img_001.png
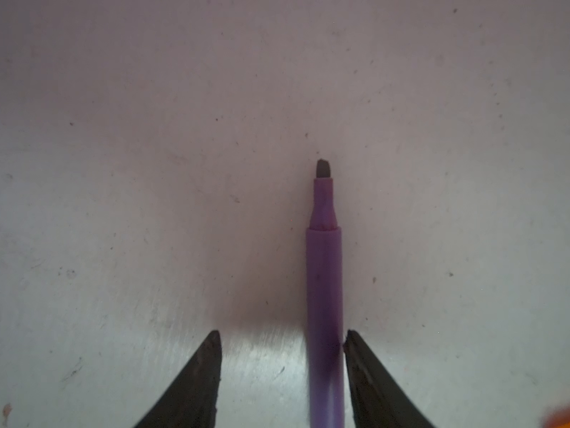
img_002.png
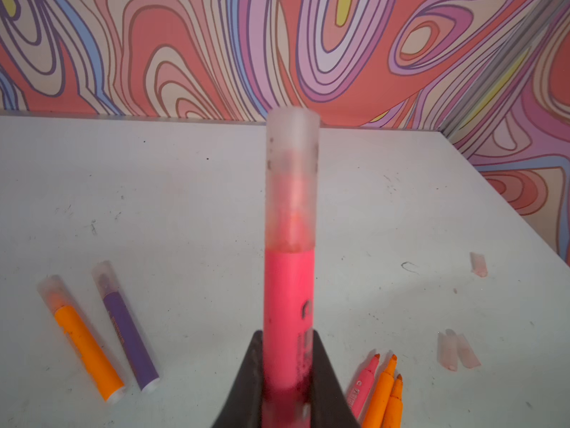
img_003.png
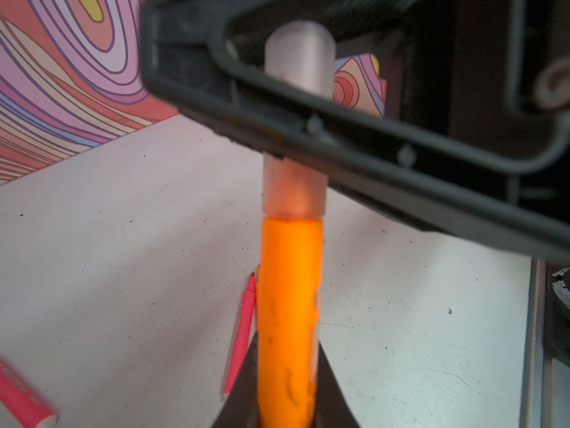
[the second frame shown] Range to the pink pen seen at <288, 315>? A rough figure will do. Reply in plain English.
7cm or so.

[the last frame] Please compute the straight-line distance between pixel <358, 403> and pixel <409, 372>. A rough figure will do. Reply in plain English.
Straight line: 6cm.

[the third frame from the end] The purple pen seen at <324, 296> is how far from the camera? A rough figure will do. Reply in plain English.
That's 10cm.

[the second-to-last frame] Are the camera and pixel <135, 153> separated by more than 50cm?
No

